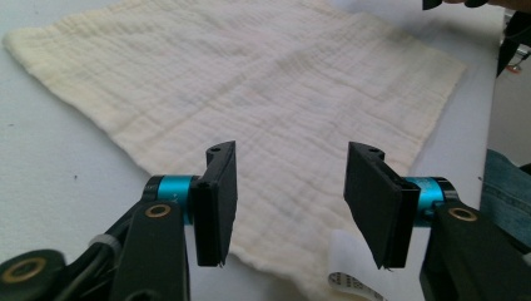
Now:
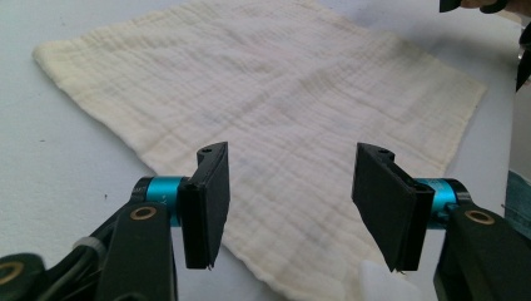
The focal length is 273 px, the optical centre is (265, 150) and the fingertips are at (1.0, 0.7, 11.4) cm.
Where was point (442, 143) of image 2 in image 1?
[420, 120]
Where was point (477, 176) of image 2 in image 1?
[456, 150]
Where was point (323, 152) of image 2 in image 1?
[299, 130]
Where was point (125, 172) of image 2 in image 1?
[96, 153]
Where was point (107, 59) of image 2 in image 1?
[80, 45]
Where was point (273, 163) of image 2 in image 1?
[247, 141]
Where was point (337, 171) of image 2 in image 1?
[313, 148]
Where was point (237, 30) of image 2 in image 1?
[215, 16]
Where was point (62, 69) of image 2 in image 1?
[33, 55]
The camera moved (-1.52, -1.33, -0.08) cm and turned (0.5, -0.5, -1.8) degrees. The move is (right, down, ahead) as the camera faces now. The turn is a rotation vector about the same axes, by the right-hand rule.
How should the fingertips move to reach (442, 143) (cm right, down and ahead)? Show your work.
Match in image 1: (420, 120)
Lens distortion: small
With the camera's turn undone = (420, 120) rotated by (-0.5, 0.5, 1.8) degrees = (424, 127)
Disparity in x = 424 - 442 = -18 px
Pixels from centre = 424 - 265 = 159 px
Depth = (focal length * move right - pixels from centre * move ahead) / disparity = (273 * (-1.52) - 159 * (-0.08)) / (-18) = (-414.96 - (-12.72)) / (-18) = -402.24 / (-18) = 22.3 cm
Right of the camera = (x - centre x) * depth / focal length = (442 - 265) * 22.3 / 273 = 14.5 cm
Down from the camera = (y - centre y) * depth / focal length = (143 - 150) * 22.3 / 273 = -0.6 cm
From the fingertips = (right, down, depth) - fingertips = (14.5, -0.6, 22.3) - (1.0, 0.7, 11.4) = (13.5, -1.3, 10.9) cm
Between the fingers? no
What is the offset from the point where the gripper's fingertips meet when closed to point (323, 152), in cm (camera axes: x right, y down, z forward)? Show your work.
Match in image 1: (299, 130)
Lens distortion: small
With the camera's turn undone = (299, 130) rotated by (-0.5, 0.5, 1.8) degrees = (302, 133)
Disparity in x = 302 - 323 = -21 px
Pixels from centre = 302 - 265 = 37 px
Depth = (focal length * move right - pixels from centre * move ahead) / disparity = (273 * (-1.52) - 37 * (-0.08)) / (-21) = (-414.96 - (-2.96)) / (-21) = -412 / (-21) = 19.6 cm
Right of the camera = (x - centre x) * depth / focal length = (323 - 265) * 19.6 / 273 = 4.2 cm
Down from the camera = (y - centre y) * depth / focal length = (152 - 150) * 19.6 / 273 = 0.1 cm
From the fingertips = (right, down, depth) - fingertips = (4.2, 0.1, 19.6) - (1.0, 0.7, 11.4) = (3.2, -0.6, 8.2) cm
Between the fingers? no
